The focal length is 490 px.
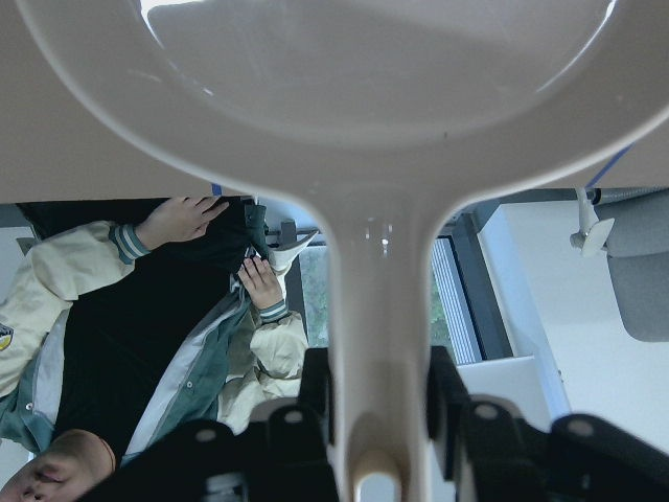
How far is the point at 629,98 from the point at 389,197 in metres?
0.082

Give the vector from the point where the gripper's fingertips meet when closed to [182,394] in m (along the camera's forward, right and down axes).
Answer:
(0.716, -0.299, 0.221)

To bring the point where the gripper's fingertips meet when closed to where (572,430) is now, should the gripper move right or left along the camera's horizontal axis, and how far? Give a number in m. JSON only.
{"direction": "right", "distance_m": 0.037}

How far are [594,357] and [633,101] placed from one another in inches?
68.21

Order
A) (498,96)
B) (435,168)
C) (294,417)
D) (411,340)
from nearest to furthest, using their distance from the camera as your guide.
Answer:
1. (294,417)
2. (411,340)
3. (435,168)
4. (498,96)

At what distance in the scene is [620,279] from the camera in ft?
4.584

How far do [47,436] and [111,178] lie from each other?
608 mm

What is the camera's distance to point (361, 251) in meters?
0.141

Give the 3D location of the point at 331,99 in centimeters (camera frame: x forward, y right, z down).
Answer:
(18.8, -0.4, -5.8)

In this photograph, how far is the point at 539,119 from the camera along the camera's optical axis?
0.572 ft

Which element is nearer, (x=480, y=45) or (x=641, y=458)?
(x=641, y=458)

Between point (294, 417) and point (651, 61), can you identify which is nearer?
point (294, 417)

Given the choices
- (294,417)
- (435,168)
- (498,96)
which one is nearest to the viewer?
(294,417)

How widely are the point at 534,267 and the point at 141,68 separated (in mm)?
1807

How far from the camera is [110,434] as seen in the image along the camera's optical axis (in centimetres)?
87.8

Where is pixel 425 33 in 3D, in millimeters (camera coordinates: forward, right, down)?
(183, 31, -81)

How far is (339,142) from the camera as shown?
18.7 centimetres

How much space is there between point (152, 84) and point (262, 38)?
0.044 metres

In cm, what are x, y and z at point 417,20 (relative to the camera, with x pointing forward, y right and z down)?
(18.2, 2.8, -8.5)

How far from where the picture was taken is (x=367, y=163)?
17.2cm

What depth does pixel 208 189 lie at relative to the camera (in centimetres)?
53.8

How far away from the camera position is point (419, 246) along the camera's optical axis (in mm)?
142

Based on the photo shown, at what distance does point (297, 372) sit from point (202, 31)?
2.799 ft

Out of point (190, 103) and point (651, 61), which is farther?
point (190, 103)

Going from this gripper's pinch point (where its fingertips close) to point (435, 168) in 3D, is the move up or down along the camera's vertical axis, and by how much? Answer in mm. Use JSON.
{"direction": "up", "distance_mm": 66}

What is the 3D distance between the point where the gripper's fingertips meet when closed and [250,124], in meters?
0.102

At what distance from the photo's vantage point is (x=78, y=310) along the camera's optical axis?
0.896m
